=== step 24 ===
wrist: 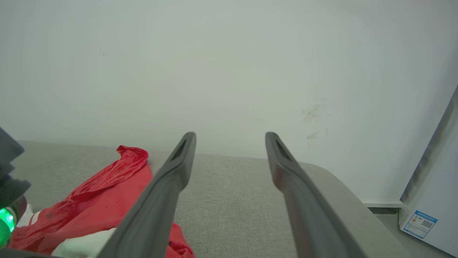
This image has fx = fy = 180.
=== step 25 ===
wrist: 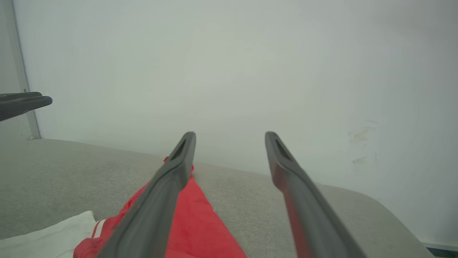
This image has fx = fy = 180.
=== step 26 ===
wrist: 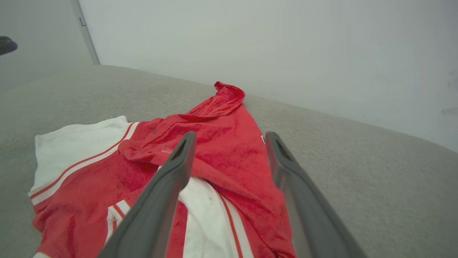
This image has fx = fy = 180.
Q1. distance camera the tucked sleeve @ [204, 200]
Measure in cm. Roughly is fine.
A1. 17 centimetres

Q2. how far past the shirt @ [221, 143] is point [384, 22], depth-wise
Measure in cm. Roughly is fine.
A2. 15 centimetres

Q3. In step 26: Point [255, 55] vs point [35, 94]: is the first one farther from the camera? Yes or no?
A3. yes

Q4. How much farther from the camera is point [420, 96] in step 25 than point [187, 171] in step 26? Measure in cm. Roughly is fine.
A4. 44 centimetres

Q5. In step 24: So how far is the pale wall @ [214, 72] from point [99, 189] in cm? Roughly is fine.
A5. 46 centimetres

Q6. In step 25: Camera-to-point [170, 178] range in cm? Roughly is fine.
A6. 8 centimetres

